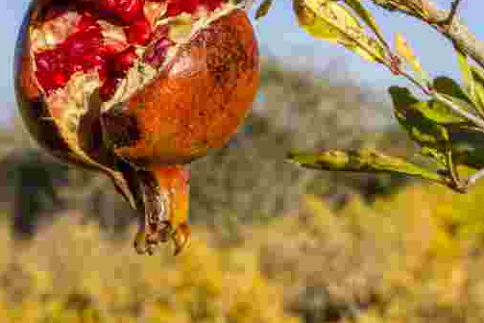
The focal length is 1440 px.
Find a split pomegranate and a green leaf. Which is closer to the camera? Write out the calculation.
Split pomegranate: at (136, 60), depth ≈ 42.5 cm
Green leaf: at (363, 163), depth ≈ 50.3 cm
Depths: 42.5 < 50.3
Answer: split pomegranate
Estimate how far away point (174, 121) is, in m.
0.409
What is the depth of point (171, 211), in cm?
44.5
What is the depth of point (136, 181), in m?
0.444
